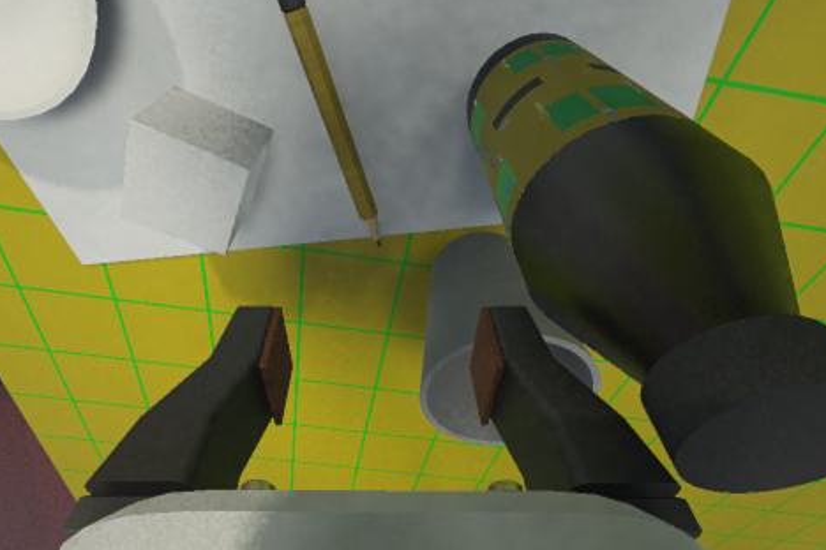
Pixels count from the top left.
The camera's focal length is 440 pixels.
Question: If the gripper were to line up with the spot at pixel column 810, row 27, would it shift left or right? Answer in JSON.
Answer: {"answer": "right"}

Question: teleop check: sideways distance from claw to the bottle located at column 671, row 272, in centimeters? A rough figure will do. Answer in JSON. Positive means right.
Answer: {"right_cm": 5}

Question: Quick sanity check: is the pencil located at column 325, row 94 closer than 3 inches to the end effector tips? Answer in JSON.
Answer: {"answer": false}

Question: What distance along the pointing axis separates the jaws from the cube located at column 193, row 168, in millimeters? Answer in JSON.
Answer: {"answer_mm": 82}

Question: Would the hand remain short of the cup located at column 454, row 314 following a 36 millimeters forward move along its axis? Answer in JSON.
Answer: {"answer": true}

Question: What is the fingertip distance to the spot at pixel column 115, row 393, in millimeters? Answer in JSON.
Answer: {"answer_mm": 310}

